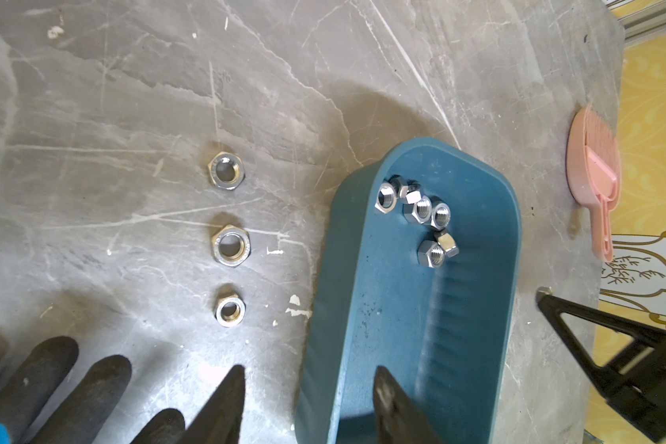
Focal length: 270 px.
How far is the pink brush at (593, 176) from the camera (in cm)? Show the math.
True size ≈ 19.7 cm
Opposite edges: (593, 112), (593, 253)
Size in pixels = 253 - 112 = 141 px
Distance = focal length * true size / size in pixels = 270 * 19.7 / 141 = 37.7 cm
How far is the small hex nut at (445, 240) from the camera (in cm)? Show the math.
True size ≈ 2.6 cm
Opposite edges: (439, 231), (455, 255)
Size in pixels = sqrt((455 - 439)^2 + (255 - 231)^2) = 29 px
Distance = focal length * true size / size in pixels = 270 * 2.6 / 29 = 24.2 cm
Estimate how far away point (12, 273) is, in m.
0.134
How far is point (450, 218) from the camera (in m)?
0.256
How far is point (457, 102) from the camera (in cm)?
27.6
